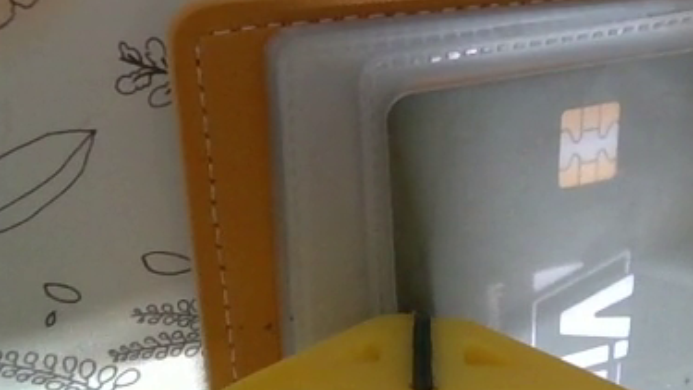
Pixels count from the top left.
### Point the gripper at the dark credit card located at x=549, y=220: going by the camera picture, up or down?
up

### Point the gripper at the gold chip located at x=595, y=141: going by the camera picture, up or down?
up

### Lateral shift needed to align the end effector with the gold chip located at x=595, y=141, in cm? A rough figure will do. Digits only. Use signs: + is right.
2

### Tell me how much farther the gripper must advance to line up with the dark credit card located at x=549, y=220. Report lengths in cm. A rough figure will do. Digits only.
1

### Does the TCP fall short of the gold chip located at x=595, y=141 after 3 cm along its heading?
no

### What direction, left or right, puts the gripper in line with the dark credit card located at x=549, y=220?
right

